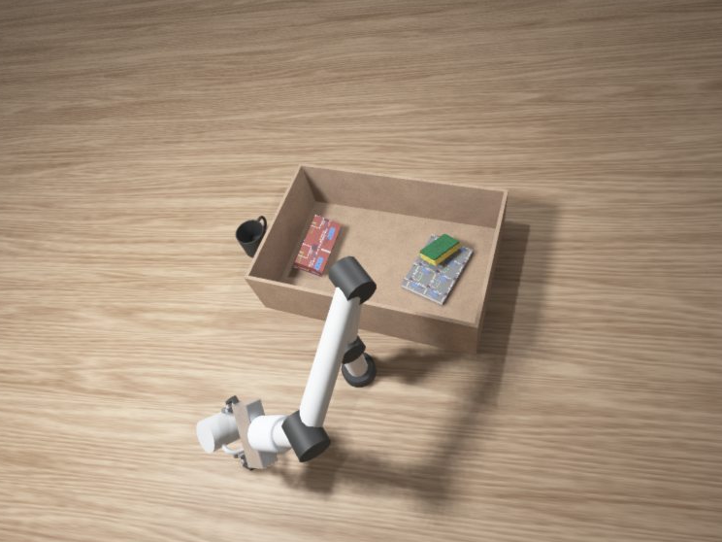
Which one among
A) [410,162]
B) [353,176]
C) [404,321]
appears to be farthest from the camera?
[410,162]

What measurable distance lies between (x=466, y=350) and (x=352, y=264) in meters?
0.456

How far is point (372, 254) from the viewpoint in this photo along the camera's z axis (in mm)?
1447

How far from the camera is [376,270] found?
1.415 metres

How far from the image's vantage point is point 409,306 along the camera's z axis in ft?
4.392

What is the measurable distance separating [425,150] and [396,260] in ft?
1.429

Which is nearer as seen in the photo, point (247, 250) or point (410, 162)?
point (247, 250)

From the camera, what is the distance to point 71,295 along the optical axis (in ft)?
5.144

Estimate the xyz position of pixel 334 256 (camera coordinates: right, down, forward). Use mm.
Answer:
(-79, -42, 1465)

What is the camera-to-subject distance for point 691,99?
1539 mm

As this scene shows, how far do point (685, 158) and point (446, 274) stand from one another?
78.6 centimetres

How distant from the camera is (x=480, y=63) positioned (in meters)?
1.793

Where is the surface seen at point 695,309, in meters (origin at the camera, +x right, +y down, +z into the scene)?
(0.814, 0.093, 1.204)

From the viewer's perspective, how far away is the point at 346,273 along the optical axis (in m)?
0.916

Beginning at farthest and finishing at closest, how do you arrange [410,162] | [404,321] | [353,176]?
[410,162]
[353,176]
[404,321]

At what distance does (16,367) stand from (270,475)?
0.875 m

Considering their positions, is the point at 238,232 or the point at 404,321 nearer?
the point at 404,321

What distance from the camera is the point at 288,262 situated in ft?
4.864

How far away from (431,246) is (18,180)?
5.388 feet

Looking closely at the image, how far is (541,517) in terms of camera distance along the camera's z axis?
3.406 feet

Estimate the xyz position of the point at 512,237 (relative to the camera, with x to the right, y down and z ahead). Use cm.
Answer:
(43.0, -9.5, 139.6)

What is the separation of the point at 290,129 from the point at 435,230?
2.308 feet
